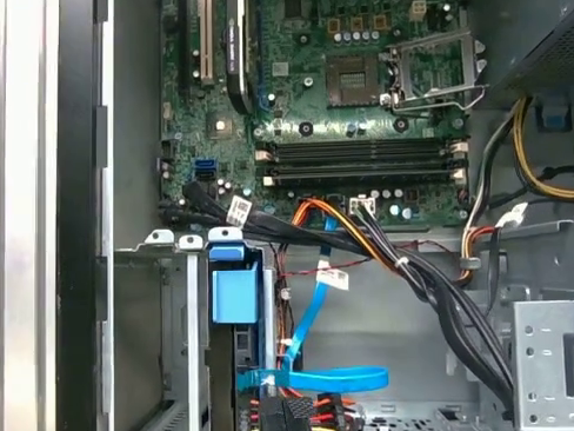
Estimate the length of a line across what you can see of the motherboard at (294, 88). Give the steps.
Physical size ≈ 24.6 cm
Opposite edges: (163, 88), (478, 90)
Apparent size = √((478 - 163)² + (90 - 88)²) = 315 px
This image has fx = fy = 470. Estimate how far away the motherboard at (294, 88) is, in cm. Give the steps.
Distance = focal length · physical size / apparent size = 470 · 24.6 / 315 = 36.7 cm
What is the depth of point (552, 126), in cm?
36.4
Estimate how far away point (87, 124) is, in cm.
22.9
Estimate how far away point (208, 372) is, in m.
0.24
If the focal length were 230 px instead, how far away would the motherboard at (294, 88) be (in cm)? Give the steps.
Distance = focal length · physical size / apparent size = 230 · 24.6 / 315 = 18.0 cm
